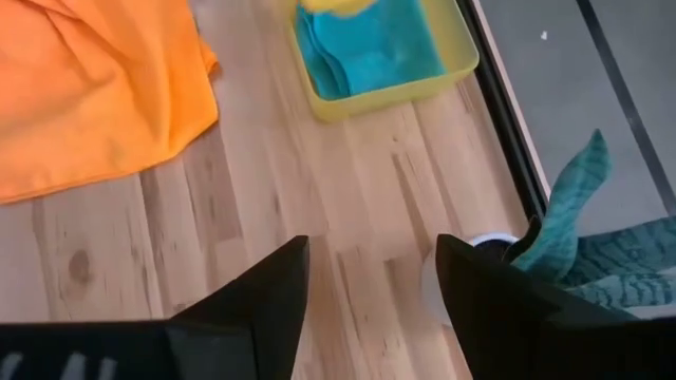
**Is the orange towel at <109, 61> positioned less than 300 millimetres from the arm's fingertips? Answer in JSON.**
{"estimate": false}

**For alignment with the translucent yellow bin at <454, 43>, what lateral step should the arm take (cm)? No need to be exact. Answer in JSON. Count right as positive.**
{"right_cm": 11}

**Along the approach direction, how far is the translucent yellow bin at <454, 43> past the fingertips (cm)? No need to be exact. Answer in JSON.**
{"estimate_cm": 33}

